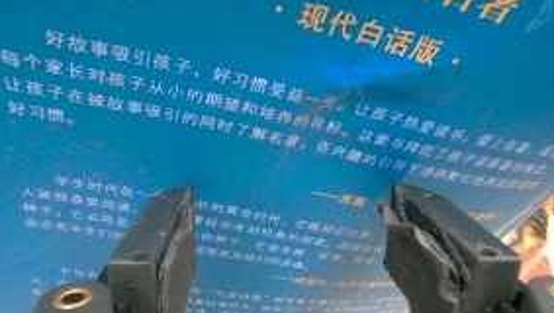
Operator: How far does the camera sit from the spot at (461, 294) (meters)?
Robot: 0.073 m
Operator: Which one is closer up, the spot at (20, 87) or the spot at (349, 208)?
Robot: the spot at (20, 87)
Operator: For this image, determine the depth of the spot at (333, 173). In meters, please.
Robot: 0.097 m
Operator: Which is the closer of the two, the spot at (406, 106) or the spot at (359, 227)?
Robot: the spot at (406, 106)
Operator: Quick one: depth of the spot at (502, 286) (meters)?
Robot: 0.070 m
